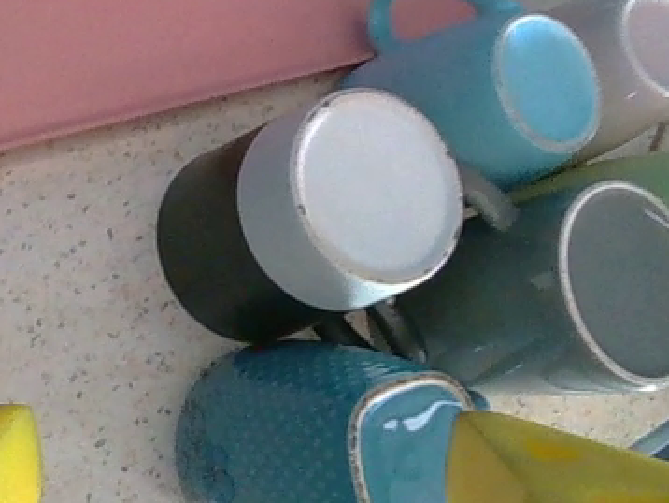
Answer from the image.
depth of the blue dotted mug seen at (x=316, y=451) - 22.6 centimetres.
depth of pixel (x=559, y=359) - 26.9 centimetres.
depth of pixel (x=109, y=485) - 27.6 centimetres.
depth of pixel (x=552, y=240) - 26.4 centimetres.
depth of pixel (x=423, y=234) - 24.6 centimetres.
depth of pixel (x=15, y=348) - 26.5 centimetres.
